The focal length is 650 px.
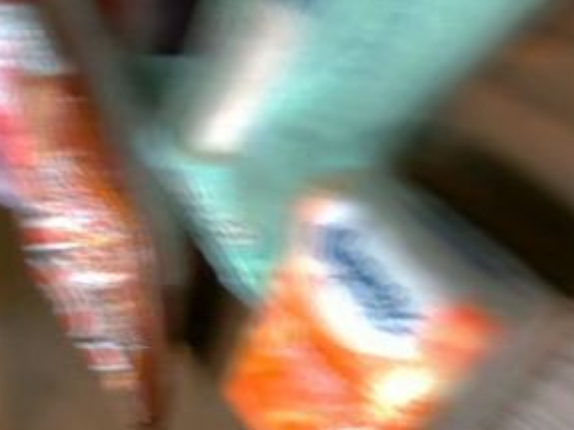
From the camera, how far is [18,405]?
434 mm

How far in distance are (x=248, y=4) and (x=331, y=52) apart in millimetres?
22

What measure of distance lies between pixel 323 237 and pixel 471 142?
39 mm

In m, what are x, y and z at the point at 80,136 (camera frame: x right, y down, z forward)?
(-0.053, -0.020, 0.161)

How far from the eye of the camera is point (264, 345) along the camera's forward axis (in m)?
0.158

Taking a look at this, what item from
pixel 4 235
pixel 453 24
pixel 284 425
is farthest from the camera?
pixel 4 235

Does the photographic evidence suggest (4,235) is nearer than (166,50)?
No

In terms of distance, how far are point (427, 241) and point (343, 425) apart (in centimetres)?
4.3

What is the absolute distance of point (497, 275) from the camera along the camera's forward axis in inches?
5.18

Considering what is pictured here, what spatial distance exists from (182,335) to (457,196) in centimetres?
13.3

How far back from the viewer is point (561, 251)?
0.450ft

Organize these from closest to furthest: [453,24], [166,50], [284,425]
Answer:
[453,24]
[284,425]
[166,50]

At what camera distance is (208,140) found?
0.489 feet

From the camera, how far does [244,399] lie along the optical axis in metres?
0.167

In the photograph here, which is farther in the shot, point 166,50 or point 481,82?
point 166,50

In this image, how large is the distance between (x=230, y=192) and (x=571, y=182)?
6.7 cm

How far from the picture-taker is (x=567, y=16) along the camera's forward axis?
133 millimetres

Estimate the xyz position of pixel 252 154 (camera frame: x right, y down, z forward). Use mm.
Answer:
(-8, -13, 139)

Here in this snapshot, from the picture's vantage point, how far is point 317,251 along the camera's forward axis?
14.2 centimetres

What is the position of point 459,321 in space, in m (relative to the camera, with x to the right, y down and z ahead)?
(0.030, 0.019, 0.120)

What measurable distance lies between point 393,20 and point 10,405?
16.90 inches

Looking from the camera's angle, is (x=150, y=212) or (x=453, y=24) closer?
(x=453, y=24)

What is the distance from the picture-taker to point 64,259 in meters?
0.190
